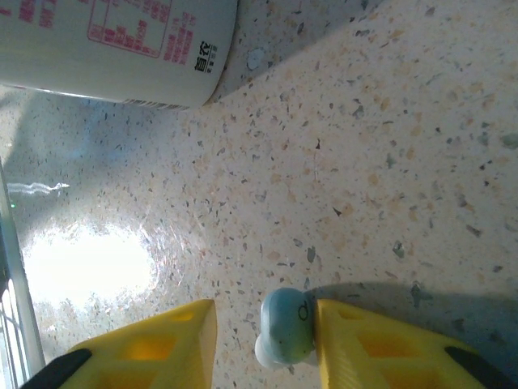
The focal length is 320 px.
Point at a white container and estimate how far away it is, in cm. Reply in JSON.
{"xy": [121, 49], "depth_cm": 9.1}
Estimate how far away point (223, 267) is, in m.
0.124
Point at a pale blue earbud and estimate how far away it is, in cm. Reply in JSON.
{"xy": [285, 328], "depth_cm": 8.8}
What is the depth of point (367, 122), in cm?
8.9
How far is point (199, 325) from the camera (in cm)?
7.3
